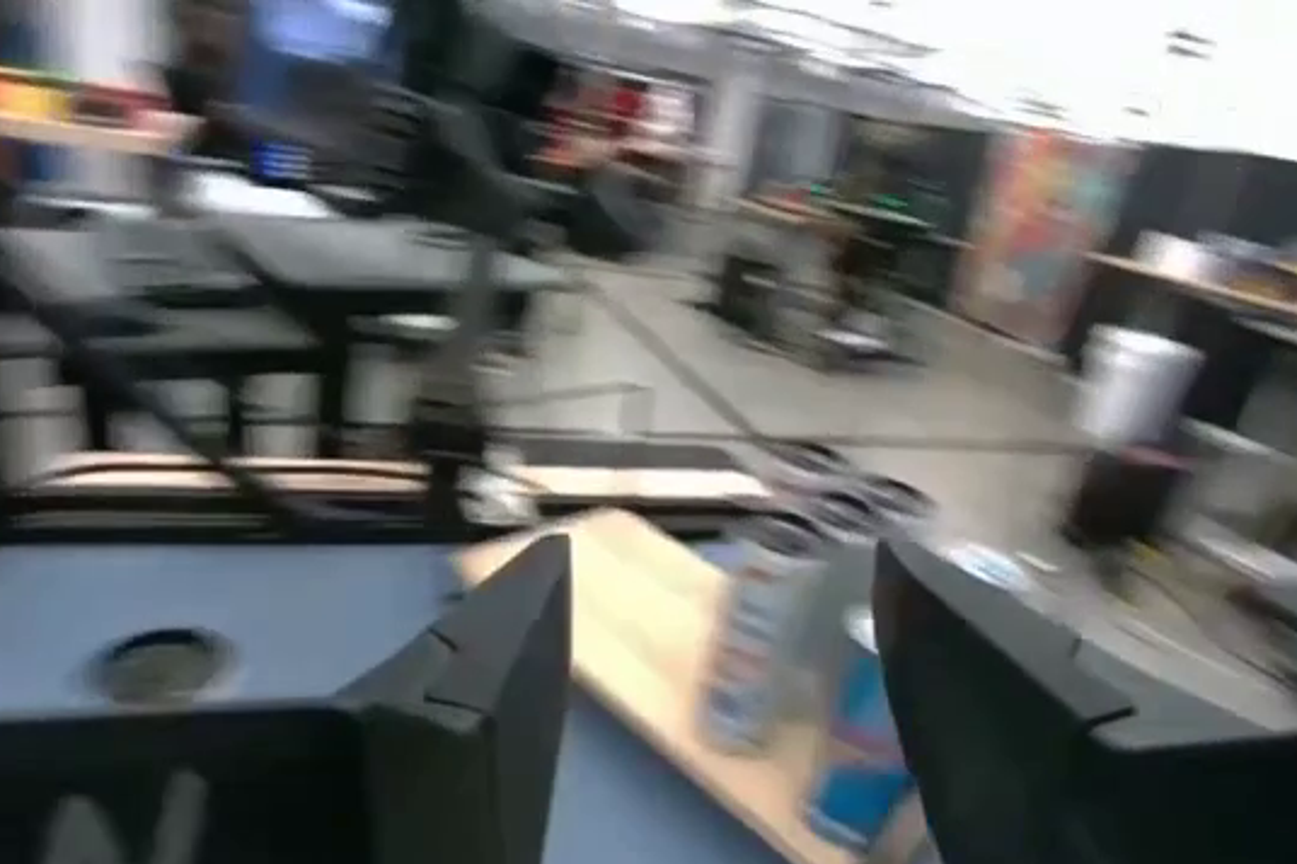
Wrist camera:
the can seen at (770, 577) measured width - 4.5 centimetres
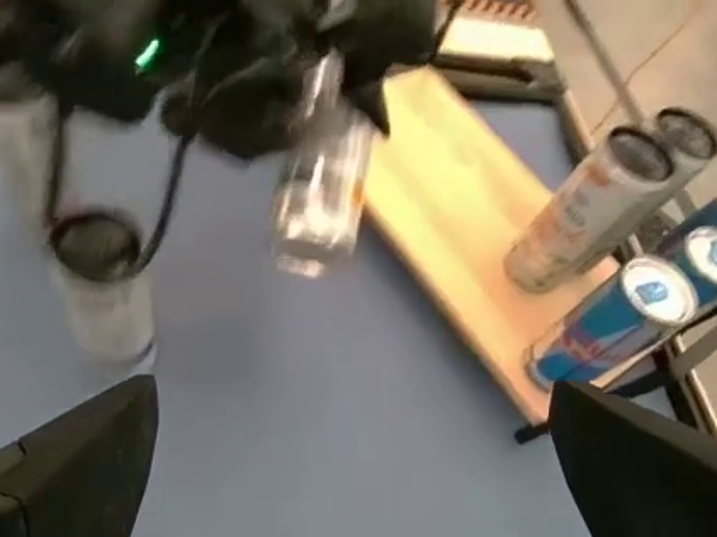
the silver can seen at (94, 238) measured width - 5.2 centimetres
